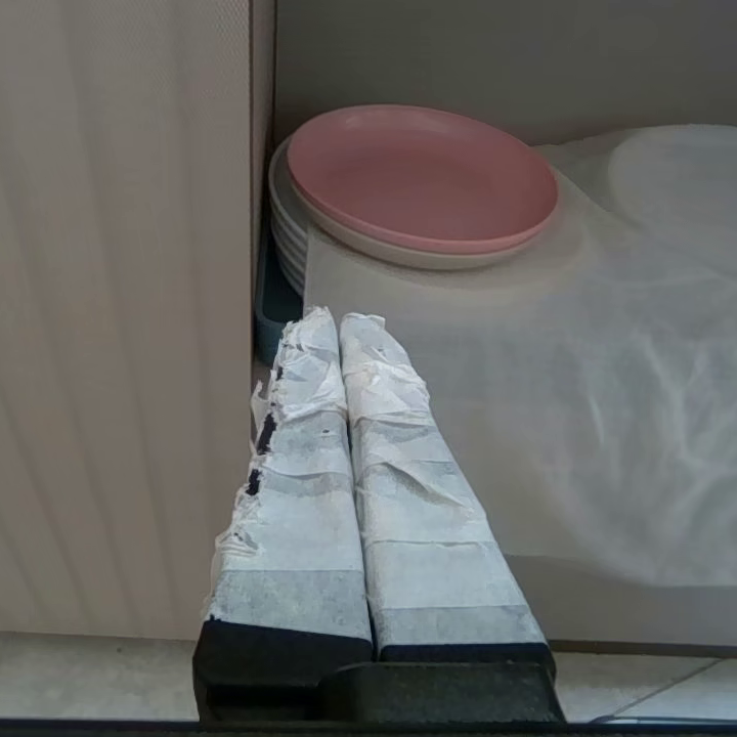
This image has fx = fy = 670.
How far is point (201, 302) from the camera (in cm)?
36.1
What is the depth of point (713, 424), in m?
0.446
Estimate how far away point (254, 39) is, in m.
0.294
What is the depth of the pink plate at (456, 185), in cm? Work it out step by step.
Real size ≈ 18.7 cm
Opposite edges: (288, 152), (555, 205)
Size in pixels = √((555 − 288)² + (205 − 152)²) = 272 px
Distance = focal length × real size ÷ size in pixels = 670 × 18.7 ÷ 272 = 46.1 cm
